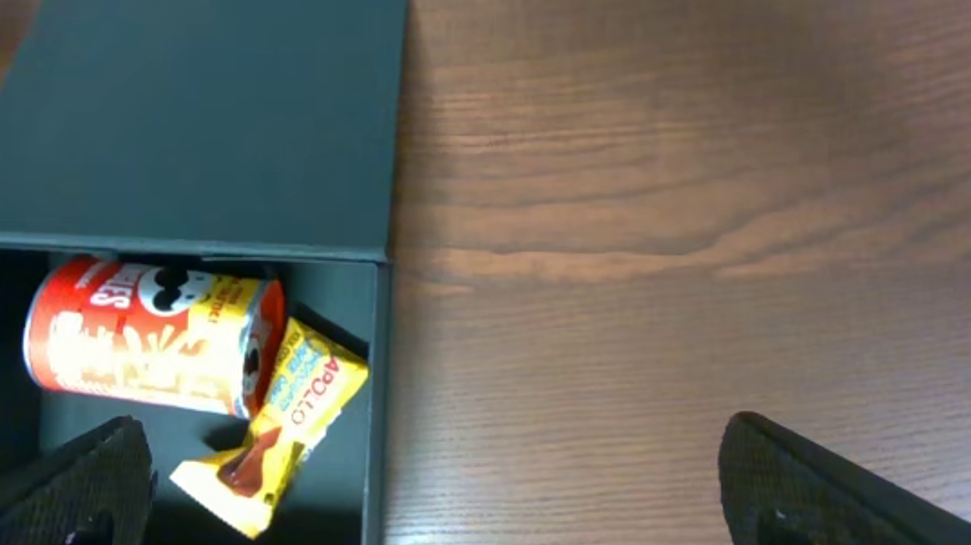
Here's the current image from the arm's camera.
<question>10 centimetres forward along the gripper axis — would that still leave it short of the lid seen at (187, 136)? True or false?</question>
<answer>true</answer>
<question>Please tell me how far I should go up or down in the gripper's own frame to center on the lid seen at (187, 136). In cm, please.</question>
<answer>up 0.2 centimetres</answer>
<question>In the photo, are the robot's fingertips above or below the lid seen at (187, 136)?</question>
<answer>below</answer>
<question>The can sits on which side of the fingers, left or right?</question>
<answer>left</answer>
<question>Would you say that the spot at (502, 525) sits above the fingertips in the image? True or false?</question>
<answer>false</answer>
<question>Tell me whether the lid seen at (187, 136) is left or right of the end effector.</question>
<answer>left</answer>
